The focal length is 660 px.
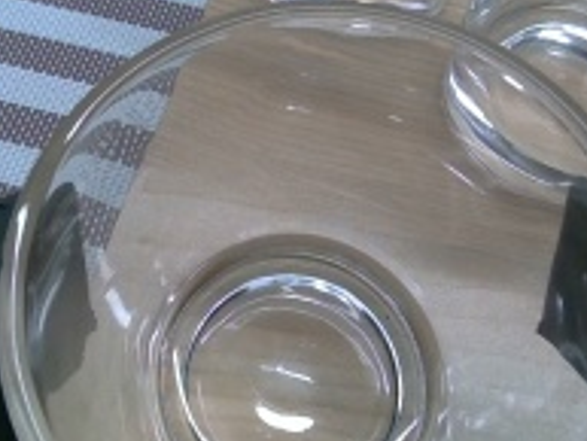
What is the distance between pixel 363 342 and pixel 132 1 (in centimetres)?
11.8

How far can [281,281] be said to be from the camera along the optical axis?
149 mm

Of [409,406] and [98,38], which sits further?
[98,38]

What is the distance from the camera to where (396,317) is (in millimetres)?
143

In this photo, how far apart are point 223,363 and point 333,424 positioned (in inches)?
1.02

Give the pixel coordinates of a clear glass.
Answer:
(342, 290)

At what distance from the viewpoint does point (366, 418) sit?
13.9 cm

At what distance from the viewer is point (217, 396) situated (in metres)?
0.139

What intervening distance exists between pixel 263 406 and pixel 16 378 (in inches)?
2.98

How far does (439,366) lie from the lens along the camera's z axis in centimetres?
13.3

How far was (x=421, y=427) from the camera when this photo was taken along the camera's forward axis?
0.131 meters

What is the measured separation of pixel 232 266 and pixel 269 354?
2.1cm

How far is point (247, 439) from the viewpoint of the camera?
0.136 metres

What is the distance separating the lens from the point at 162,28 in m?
0.186

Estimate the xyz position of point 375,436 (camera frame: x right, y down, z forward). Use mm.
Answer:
(16, 43, 136)

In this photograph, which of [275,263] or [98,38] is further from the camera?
[98,38]

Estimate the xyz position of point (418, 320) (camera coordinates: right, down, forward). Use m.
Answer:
(0.025, 0.020, 0.139)
